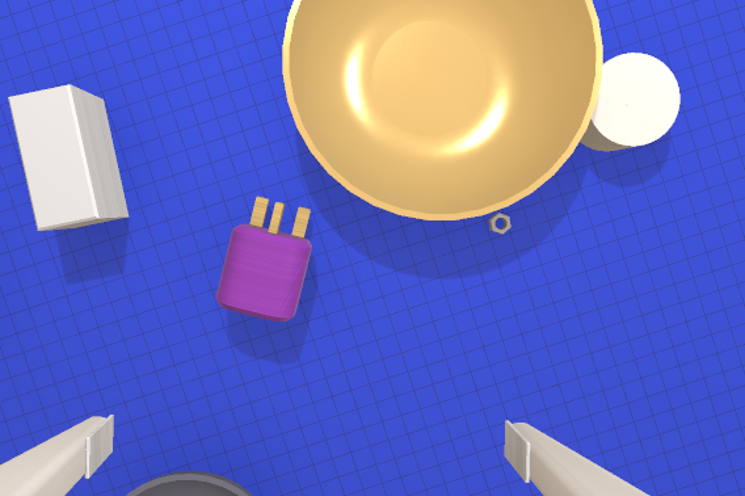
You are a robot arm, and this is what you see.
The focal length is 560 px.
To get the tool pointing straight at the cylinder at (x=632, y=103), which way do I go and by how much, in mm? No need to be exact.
152 right; 111 up
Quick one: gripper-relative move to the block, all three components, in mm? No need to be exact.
112 left; 83 up; 117 forward
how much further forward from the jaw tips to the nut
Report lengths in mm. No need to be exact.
146
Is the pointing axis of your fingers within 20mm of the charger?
No.
